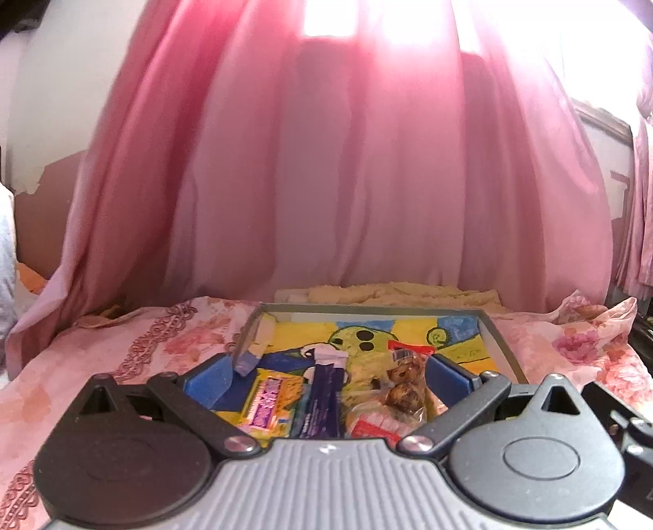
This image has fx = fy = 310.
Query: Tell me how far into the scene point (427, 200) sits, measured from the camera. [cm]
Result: It's about 52.9 centimeters away.
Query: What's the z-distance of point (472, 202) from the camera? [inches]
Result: That's 21.2 inches.
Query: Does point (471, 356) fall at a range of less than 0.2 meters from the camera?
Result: no
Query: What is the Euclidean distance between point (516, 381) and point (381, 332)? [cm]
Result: My estimate is 20.6 centimeters.
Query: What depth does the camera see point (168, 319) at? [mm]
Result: The camera is 477 millimeters from point (168, 319).
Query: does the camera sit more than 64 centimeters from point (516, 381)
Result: no
